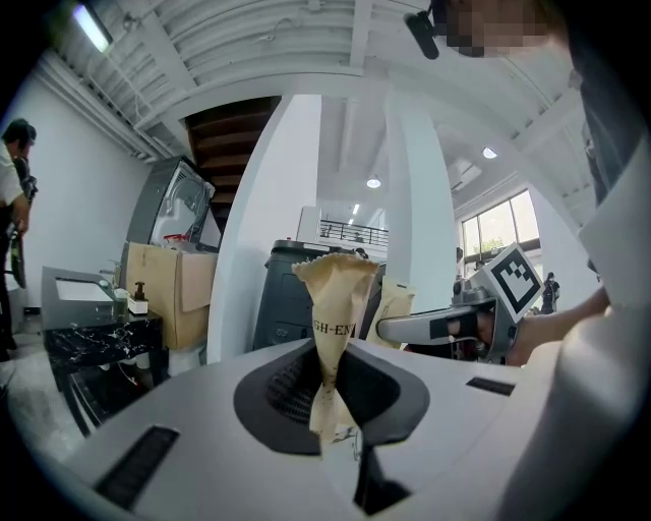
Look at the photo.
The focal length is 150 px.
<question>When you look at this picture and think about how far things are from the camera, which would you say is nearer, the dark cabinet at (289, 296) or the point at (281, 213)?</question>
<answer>the dark cabinet at (289, 296)</answer>
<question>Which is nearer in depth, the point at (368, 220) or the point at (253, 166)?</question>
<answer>the point at (253, 166)</answer>
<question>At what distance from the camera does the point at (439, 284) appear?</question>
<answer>47.0 centimetres</answer>
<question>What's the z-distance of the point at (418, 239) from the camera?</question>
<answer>49.4 centimetres</answer>
